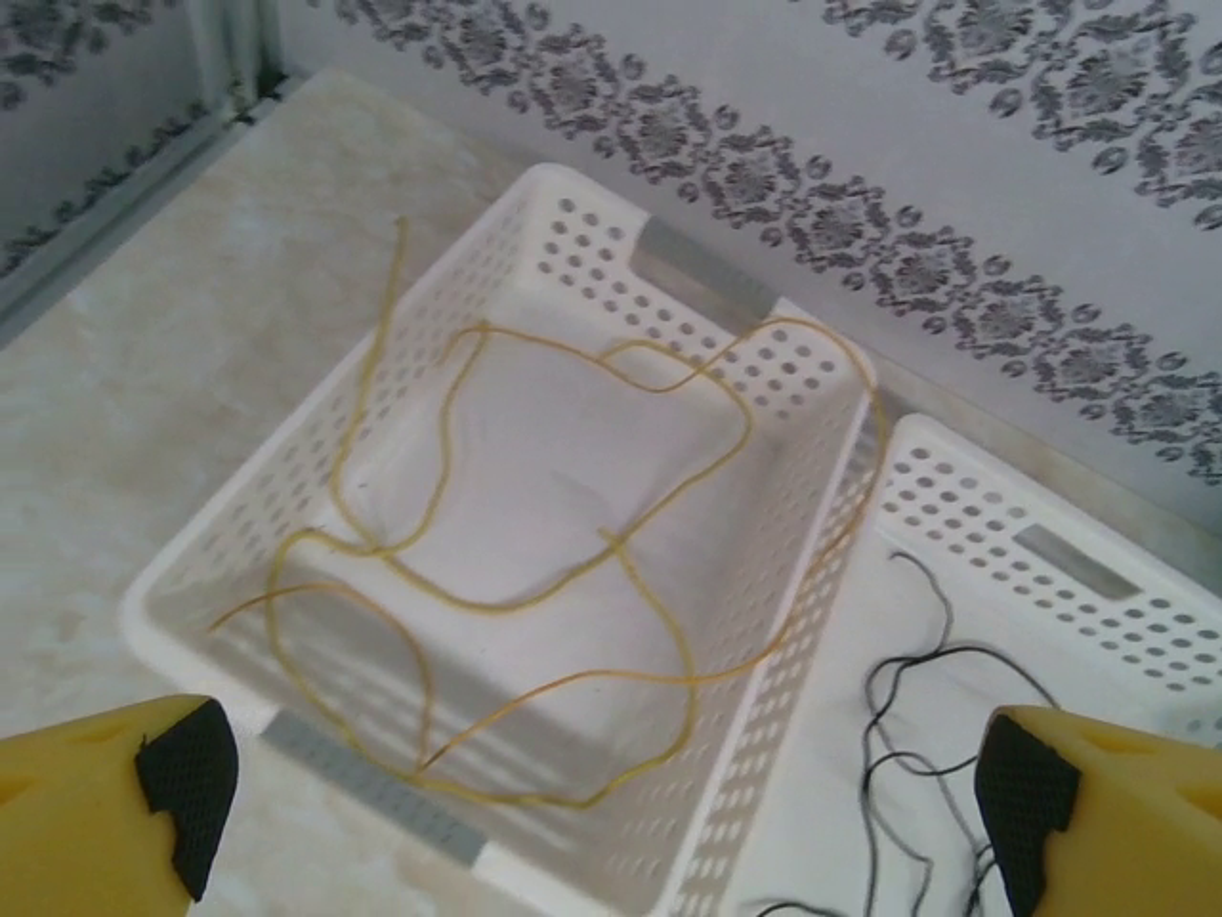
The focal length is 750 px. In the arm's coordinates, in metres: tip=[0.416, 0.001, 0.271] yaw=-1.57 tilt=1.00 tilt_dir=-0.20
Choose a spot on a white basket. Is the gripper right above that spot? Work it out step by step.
White basket: at (562, 449)
Spot straight below the gripper: (433, 828)
Error right in the image ≈ 0.056 m
Error up in the image ≈ 0.192 m
Image right, in the arm's axes = (cos(yaw), sin(yaw)) = (cos(-1.57), sin(-1.57)) = (0.001, -1.000)
Image up, in the arm's axes = (-sin(yaw), cos(yaw)) = (1.000, 0.001)
Move = error right × image right + error up × image up = 0.056 × (0.001, -1.000) + 0.192 × (1.000, 0.001) = (0.192, -0.056) m
New position = tip + move = (0.416, 0.001) + (0.192, -0.056) = (0.608, -0.055) m
Length of the move = √(0.192² + (-0.056)²) = 0.200 m
Lined up (within 0.02 m)? 0.200 ≥ 0.02, so no
